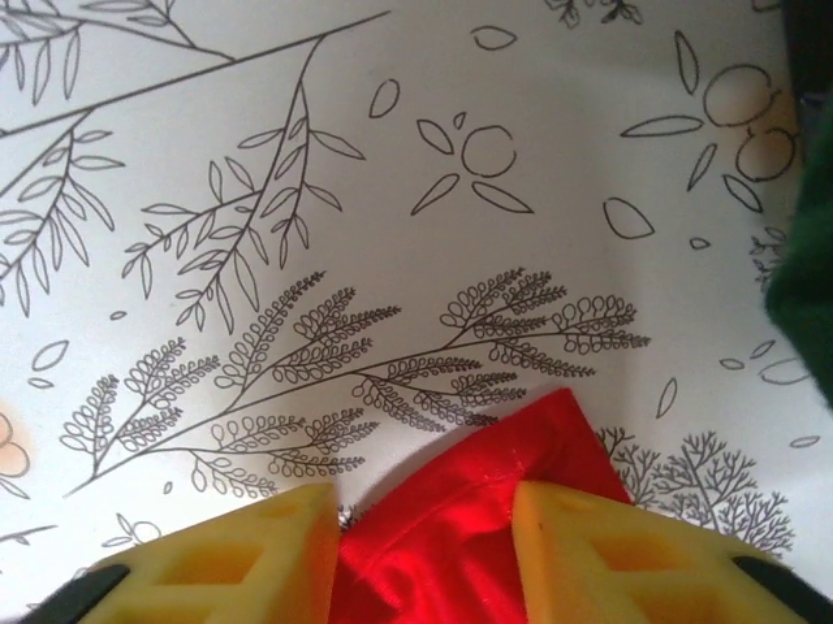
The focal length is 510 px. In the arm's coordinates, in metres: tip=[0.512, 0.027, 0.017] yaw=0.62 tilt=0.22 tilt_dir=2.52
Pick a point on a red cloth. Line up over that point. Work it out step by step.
Red cloth: at (426, 558)
Where the gripper would land: (426, 505)
Offset right in the picture ≈ 0.000 m
Offset up in the picture ≈ -0.010 m
Picture right, in the arm's axes = (cos(yaw), sin(yaw)) = (cos(0.62), sin(0.62)) = (0.814, 0.581)
Picture up, in the arm's axes = (-sin(yaw), cos(yaw)) = (-0.581, 0.814)
Move = offset right · picture right + offset up · picture up = 0.000 · (0.814, 0.581) + (-0.010) · (-0.581, 0.814) = (0.006, -0.008) m
New position = tip + move = (0.512, 0.027) + (0.006, -0.008) = (0.518, 0.019) m
Distance to move = √(0.006² + (-0.008)²) = 0.010 m
Lined up before the move (within 0.02 m)? 0.010 < 0.02, so yes
